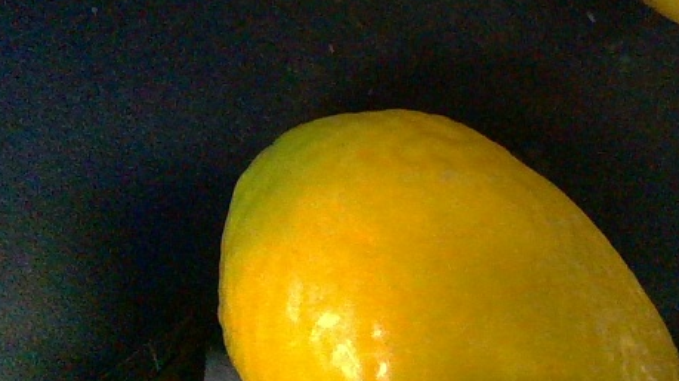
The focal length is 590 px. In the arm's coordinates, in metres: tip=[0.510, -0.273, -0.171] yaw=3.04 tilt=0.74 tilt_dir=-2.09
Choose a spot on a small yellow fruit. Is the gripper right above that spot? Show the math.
Small yellow fruit: at (446, 343)
Spot straight below the gripper: (444, 338)
Error right in the image ≈ -0.014 m
Error up in the image ≈ 0.002 m
Image right, in the arm's axes = (cos(yaw), sin(yaw)) = (cos(3.04), sin(3.04)) = (-0.995, 0.101)
Image up, in the arm's axes = (-sin(yaw), cos(yaw)) = (-0.101, -0.995)
Move = error right × image right + error up × image up = -0.014 × (-0.995, 0.101) + 0.002 × (-0.101, -0.995) = (0.014, -0.003) m
New position = tip + move = (0.510, -0.273) + (0.014, -0.003) = (0.524, -0.276) m
Distance to move = √(0.014² + (-0.003)²) = 0.014 m
Lined up (within 0.02 m)? 0.014 < 0.02, so yes
